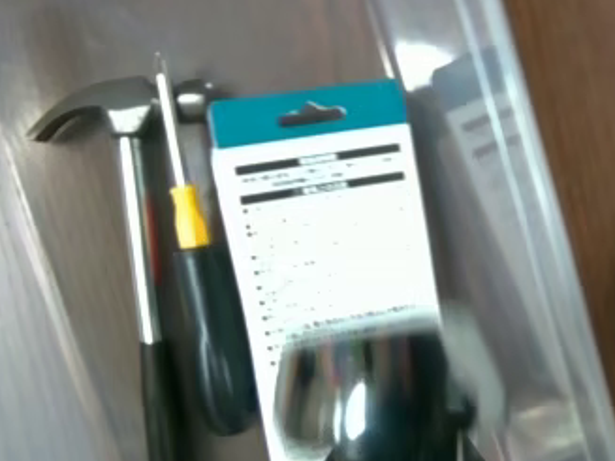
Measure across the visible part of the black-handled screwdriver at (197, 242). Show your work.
Real size ≈ 15.4 cm
Endpoints: (163, 60), (234, 433)
Size in the image = √((234 - 163)² + (433 - 60)²) = 380 px
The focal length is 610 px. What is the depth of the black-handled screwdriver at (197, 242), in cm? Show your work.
Depth = focal length × real size / size in the image = 610 × 15.4 / 380 = 24.7 cm
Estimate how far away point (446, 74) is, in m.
0.27
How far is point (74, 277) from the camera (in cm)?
24.5
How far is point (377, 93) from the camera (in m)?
0.24
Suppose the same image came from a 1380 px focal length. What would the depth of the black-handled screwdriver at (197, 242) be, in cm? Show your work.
Depth = focal length × real size / size in the image = 1380 × 15.4 / 380 = 55.9 cm
